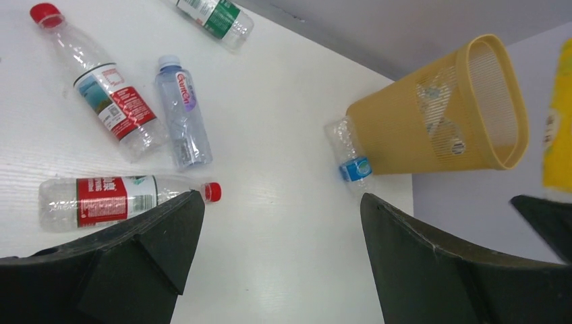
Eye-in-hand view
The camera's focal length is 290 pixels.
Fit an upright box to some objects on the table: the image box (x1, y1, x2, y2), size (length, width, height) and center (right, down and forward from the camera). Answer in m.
clear plastic bottle: [30, 3, 167, 162]; [0.220, 0.064, 0.063]; [-0.255, -0.108, 0.408] m
clear plastic bottle: [156, 55, 212, 170]; [0.174, 0.047, 0.056]; [-0.170, -0.077, 0.467] m

